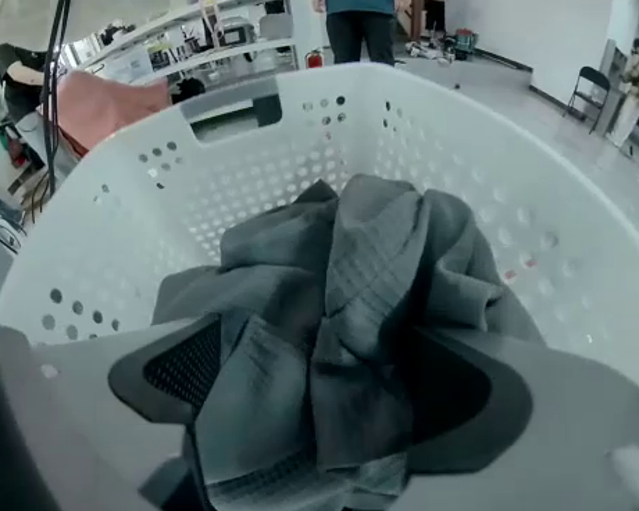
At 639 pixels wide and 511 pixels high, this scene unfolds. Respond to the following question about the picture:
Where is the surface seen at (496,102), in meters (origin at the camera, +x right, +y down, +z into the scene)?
(2.019, -1.608, 1.536)

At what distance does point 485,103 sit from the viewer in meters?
1.511

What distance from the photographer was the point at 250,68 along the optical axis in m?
1.628

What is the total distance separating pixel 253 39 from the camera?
114.9cm

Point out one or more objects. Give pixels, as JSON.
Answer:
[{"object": "grey cloth", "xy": [359, 271]}, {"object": "laundry basket", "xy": [536, 202]}]

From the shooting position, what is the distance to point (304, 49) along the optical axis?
4.182ft

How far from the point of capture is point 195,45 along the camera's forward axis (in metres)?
2.586

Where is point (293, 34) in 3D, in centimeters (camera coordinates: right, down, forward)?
(-19.8, -174.4, 110.5)

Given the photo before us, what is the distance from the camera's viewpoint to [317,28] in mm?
1220

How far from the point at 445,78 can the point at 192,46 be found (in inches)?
190.99

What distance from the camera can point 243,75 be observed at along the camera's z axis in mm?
1677

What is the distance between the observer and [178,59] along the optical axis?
2735mm
